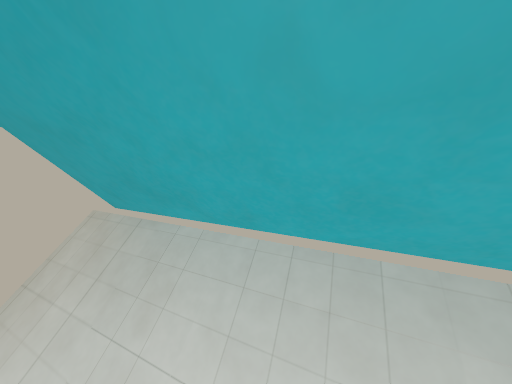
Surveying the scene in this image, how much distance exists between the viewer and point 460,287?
109.8cm

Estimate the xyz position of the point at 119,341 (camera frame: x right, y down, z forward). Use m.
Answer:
(-1.021, 1.118, 1.413)

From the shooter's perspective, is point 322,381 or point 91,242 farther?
point 91,242

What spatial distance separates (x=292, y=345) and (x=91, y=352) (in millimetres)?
1506

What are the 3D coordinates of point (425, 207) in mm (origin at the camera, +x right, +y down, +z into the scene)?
(817, 75, 911)

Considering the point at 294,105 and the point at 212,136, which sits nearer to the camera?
the point at 294,105

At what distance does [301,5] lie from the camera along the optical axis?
1.643ft

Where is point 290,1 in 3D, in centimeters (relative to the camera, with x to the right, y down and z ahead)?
(9.2, -50.5, 50.1)

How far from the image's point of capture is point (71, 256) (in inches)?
84.34

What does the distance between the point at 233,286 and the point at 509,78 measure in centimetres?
162.6

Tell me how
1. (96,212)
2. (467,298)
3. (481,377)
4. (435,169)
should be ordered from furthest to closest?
(96,212) > (467,298) > (481,377) > (435,169)

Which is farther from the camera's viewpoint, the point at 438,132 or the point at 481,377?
the point at 481,377

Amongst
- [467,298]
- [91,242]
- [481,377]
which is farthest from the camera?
[91,242]

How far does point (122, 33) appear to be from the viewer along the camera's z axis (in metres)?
0.699

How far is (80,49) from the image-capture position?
804mm

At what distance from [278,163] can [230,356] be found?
1.222 meters

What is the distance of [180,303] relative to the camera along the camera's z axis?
147.3cm

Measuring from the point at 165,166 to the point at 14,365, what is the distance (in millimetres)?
2039

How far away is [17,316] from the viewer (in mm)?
1809

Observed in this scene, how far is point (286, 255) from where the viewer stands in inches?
58.72

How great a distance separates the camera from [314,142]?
815 mm

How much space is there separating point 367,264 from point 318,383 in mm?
739

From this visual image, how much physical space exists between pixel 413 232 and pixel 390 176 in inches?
19.51
